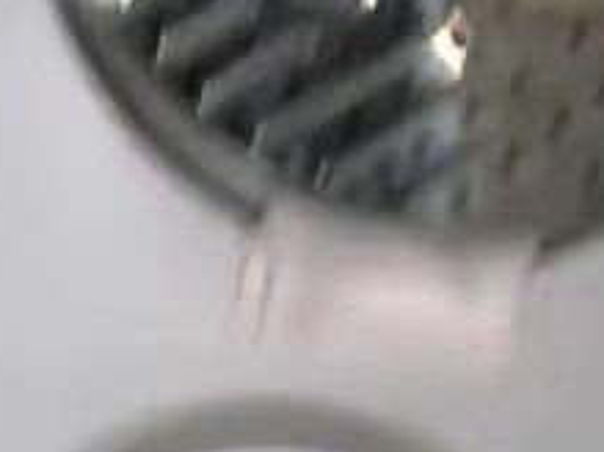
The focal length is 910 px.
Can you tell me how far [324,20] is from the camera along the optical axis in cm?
34.5

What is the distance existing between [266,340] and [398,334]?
7.0cm

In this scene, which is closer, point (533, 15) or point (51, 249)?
point (533, 15)

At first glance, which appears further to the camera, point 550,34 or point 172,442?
point 172,442

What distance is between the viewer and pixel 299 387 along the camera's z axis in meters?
0.47

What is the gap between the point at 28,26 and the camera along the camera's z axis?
0.48m

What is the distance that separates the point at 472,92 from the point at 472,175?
32 millimetres

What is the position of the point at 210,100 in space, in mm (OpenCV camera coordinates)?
(-33, -45, 337)

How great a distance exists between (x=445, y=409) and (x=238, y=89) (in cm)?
22.2

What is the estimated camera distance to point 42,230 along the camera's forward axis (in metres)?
0.47

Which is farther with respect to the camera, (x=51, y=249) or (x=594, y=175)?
(x=51, y=249)

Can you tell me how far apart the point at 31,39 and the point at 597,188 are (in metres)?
0.30

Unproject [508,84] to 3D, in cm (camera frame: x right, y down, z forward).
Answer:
(8.0, -5.4, 34.8)

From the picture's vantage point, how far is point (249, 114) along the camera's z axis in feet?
1.11

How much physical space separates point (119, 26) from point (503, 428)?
28.7cm

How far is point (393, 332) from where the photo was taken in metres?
0.47

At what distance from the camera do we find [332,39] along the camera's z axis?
344 millimetres

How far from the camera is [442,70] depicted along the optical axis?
0.35 m

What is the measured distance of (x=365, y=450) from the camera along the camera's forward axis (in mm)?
465

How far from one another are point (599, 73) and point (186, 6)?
16.0 cm

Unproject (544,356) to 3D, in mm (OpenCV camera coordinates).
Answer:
(132, 71, 481)
